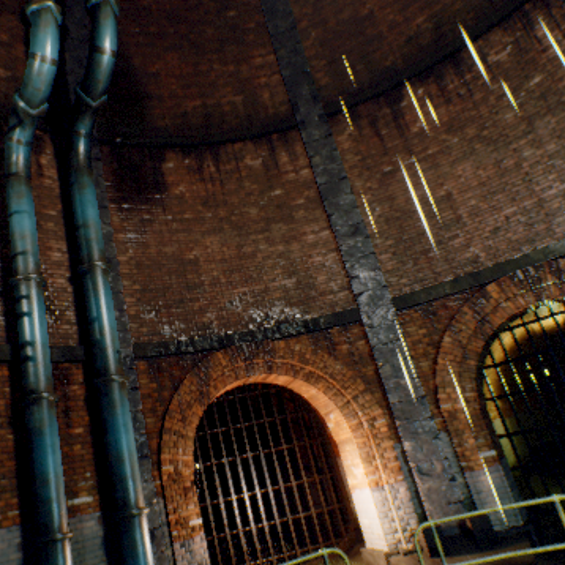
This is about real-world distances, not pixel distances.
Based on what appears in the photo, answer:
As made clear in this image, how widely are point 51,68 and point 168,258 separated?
418 cm

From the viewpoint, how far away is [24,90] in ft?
26.5

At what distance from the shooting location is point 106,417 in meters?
7.95

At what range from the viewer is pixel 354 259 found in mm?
11122

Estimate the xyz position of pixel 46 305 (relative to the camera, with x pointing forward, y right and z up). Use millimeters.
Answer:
(8493, -4222, -413)

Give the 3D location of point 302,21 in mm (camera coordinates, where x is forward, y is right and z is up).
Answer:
(12990, 398, 6481)

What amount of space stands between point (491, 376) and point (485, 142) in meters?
8.91

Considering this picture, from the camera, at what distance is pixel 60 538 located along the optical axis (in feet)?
21.3

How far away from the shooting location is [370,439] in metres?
10.1

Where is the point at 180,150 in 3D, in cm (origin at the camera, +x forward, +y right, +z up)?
(1184, -246, 311)

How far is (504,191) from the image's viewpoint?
10.8 m

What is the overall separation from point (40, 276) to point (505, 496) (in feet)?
29.7

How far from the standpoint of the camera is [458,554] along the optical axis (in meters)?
8.81

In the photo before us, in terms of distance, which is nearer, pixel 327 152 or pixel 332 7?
pixel 327 152

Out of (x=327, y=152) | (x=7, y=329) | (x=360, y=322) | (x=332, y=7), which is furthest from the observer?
(x=332, y=7)

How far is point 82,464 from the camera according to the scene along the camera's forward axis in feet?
25.6

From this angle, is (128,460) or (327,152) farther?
(327,152)

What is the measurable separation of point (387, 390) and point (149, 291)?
512 centimetres

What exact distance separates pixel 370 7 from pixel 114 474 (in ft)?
38.7

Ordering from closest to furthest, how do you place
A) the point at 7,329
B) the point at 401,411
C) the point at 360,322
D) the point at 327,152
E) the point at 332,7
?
the point at 7,329
the point at 401,411
the point at 360,322
the point at 327,152
the point at 332,7

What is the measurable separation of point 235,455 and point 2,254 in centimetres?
707

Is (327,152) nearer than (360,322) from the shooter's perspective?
No

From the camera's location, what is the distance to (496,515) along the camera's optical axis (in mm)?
9403
